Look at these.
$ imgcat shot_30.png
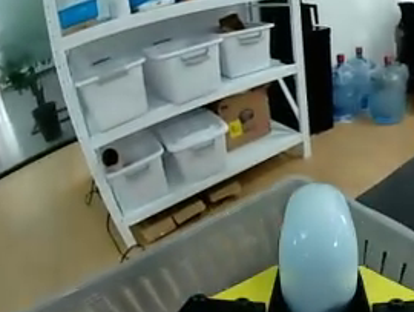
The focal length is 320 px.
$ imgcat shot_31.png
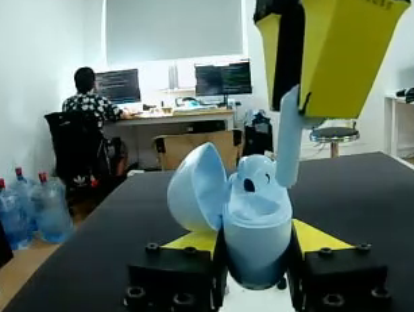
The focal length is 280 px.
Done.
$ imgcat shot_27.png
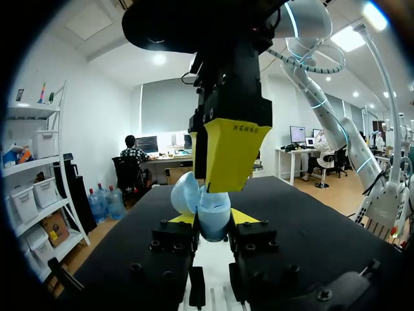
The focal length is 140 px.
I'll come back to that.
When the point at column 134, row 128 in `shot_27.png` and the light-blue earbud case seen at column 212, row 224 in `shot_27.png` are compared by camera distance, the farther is the point at column 134, row 128 in `shot_27.png`.
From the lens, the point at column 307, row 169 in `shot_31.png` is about 64.0 cm away.
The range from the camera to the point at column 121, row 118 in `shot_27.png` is 233.7 cm.
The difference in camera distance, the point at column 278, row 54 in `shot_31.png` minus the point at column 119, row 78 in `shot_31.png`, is -253.2 cm.
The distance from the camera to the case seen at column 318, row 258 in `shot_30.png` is 8.9 cm.
